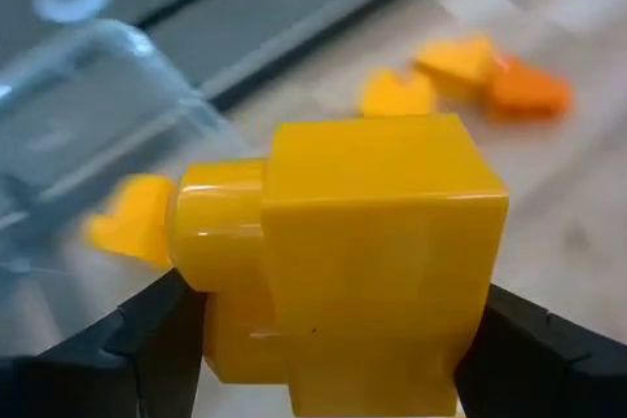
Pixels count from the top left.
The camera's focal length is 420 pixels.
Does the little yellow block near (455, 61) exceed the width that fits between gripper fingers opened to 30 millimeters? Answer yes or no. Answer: Yes
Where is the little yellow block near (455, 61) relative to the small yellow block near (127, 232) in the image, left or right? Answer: right
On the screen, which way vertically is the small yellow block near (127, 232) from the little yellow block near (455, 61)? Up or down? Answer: down
